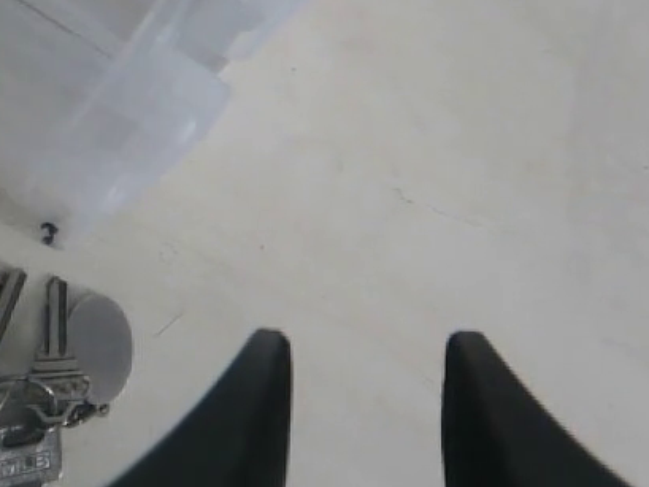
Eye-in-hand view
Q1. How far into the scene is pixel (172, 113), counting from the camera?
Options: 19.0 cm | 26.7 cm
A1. 26.7 cm

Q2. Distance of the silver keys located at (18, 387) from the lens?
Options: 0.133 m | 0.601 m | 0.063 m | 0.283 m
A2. 0.283 m

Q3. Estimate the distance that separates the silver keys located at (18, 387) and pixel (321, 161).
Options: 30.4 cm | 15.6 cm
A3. 15.6 cm

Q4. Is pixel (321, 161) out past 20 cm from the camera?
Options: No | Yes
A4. Yes

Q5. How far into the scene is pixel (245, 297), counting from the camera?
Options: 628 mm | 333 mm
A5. 333 mm

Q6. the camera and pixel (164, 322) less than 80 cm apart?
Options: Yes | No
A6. Yes

